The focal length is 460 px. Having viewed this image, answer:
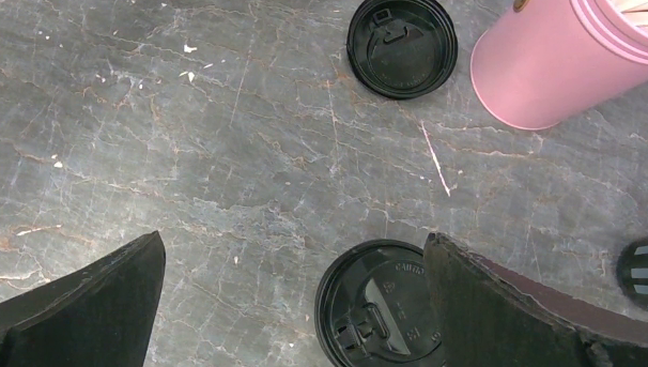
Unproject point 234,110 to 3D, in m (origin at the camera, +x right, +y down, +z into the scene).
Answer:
(-0.076, -0.061, 0.388)

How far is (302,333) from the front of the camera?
0.36m

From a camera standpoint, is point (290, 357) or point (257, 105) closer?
point (290, 357)

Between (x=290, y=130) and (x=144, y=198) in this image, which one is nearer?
(x=144, y=198)

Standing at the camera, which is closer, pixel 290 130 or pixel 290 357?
pixel 290 357

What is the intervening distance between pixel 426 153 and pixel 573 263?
0.16 m

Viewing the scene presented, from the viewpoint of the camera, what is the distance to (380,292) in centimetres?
27.7

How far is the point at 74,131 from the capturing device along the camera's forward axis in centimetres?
36.6

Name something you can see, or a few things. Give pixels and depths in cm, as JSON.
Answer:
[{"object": "lidded cup", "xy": [376, 312], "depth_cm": 27.5}]

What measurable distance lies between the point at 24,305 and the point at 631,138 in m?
0.49

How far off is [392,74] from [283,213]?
149 millimetres

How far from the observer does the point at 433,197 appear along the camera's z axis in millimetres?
399

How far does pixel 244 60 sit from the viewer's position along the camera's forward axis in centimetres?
39.7

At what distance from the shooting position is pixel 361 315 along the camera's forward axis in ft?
0.89

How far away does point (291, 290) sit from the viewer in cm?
36.8

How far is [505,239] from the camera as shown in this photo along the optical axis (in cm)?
40.1

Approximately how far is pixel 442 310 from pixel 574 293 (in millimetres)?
327

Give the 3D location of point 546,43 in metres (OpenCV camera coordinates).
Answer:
(0.151, -0.095, 0.323)
